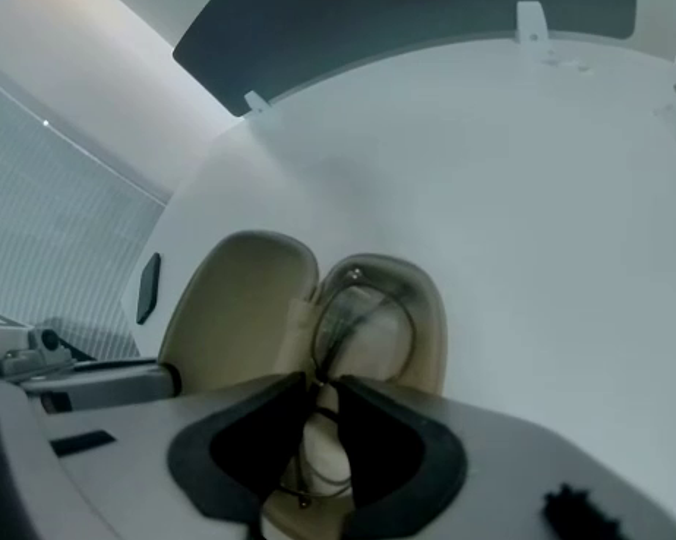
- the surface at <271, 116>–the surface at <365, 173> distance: 34.8 cm.
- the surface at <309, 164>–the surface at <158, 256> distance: 38.5 cm.
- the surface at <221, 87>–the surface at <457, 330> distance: 63.6 cm.
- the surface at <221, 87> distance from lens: 38.9 cm.
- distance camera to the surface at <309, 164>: 24.2 cm.
